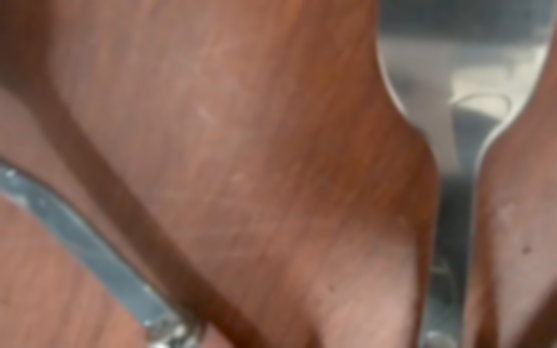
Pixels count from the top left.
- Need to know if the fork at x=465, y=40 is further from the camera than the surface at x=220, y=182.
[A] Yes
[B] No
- [B]
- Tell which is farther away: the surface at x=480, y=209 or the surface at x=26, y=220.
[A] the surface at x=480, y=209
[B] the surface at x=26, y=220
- [B]
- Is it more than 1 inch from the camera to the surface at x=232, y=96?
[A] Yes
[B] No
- [A]
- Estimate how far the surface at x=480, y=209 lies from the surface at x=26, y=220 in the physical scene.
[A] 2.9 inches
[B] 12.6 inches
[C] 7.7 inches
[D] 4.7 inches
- [A]
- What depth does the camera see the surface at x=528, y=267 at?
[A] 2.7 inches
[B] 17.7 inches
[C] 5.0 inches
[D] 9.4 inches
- [A]
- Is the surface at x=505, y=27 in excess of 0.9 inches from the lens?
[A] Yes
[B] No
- [A]
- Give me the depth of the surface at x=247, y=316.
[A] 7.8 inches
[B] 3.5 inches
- [B]
